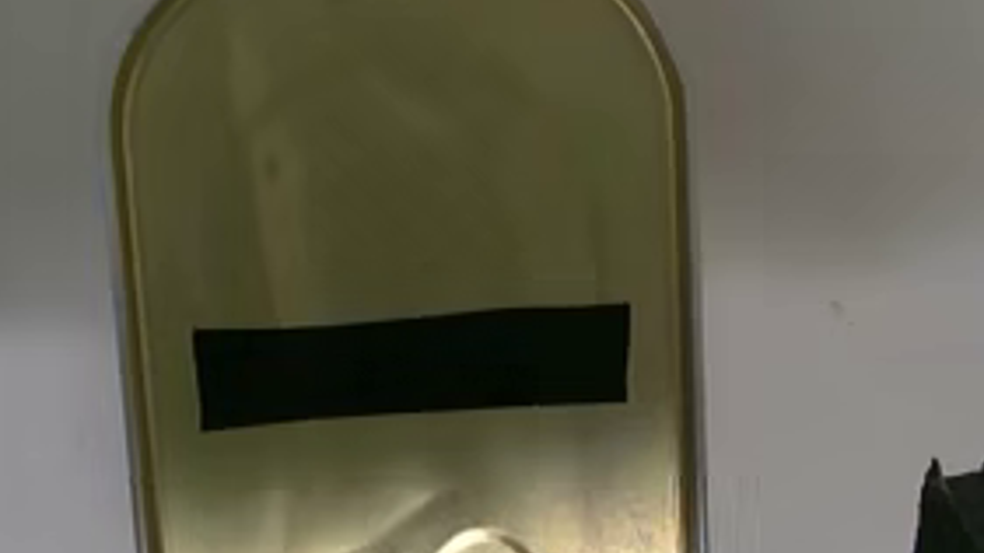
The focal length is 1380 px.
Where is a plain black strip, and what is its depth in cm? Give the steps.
Position in the image: (414, 362)
Edge pixels: (199, 381), (629, 351)
Apparent size = √((629 - 199)² + (381 - 351)²) = 431 px
Physical size ≈ 4.3 cm
Depth = focal length × physical size / apparent size = 1380 × 4.3 / 431 = 13.8 cm
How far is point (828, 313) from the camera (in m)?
0.189
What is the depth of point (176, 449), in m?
0.137
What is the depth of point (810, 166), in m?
0.186
